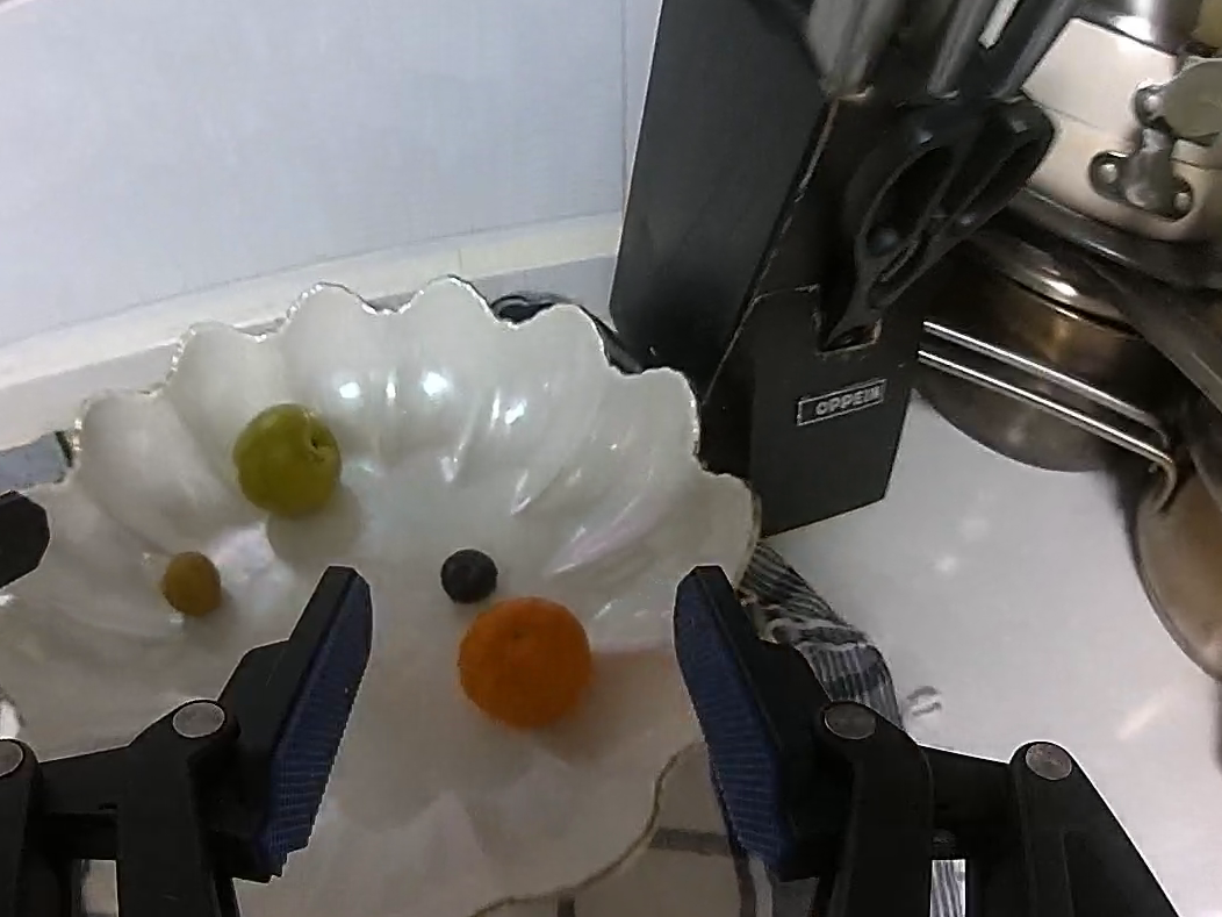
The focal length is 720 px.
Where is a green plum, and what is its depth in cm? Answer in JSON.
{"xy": [289, 461], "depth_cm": 29.1}
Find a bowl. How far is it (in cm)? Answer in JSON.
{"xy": [509, 441], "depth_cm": 31.6}
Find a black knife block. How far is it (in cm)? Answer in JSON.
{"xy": [728, 267], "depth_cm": 23.5}
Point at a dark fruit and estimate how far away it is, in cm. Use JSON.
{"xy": [469, 577], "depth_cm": 27.0}
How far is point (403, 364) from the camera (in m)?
0.334
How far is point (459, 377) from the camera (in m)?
0.328
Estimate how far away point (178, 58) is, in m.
0.286
